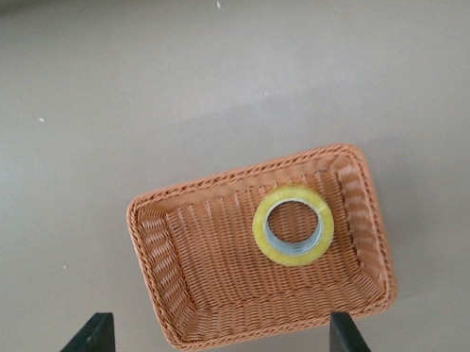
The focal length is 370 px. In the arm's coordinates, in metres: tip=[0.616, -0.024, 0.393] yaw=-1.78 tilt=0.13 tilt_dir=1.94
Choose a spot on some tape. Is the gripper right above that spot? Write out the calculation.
Tape: pixel (291, 254)
Spot straight below the gripper: (267, 183)
Offset right in the picture ≈ 0.035 m
Offset up in the picture ≈ -0.094 m
Picture right, in the arm's axes = (cos(yaw), sin(yaw)) = (cos(-1.78), sin(-1.78)) = (-0.208, -0.978)
Picture up, in the arm's axes = (-sin(yaw), cos(yaw)) = (0.978, -0.208)
Move = offset right × picture right + offset up × picture up = 0.035 × (-0.208, -0.978) + (-0.094) × (0.978, -0.208) = (-0.099, -0.015) m
Target = tip + move = (0.616, -0.024) + (-0.099, -0.015) = (0.517, -0.039) m
Distance to move = √((-0.099)² + (-0.015)²) = 0.100 m
Lined up (within 0.02 m)? 0.100 ≥ 0.02, so no
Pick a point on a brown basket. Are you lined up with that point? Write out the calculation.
Brown basket: pixel (219, 293)
Spot straight below the gripper: (267, 183)
Offset right in the picture ≈ -0.078 m
Offset up in the picture ≈ -0.179 m
Picture right, in the arm's axes = (cos(yaw), sin(yaw)) = (cos(-1.78), sin(-1.78)) = (-0.208, -0.978)
Picture up, in the arm's axes = (-sin(yaw), cos(yaw)) = (0.978, -0.208)
Move = offset right × picture right + offset up × picture up = -0.078 × (-0.208, -0.978) + (-0.179) × (0.978, -0.208) = (-0.159, 0.114) m
Target = tip + move = (0.616, -0.024) + (-0.159, 0.114) = (0.457, 0.090) m
Distance to move = √((-0.159)² + 0.114²) = 0.196 m
Lined up (within 0.02 m)? 0.196 ≥ 0.02, so no
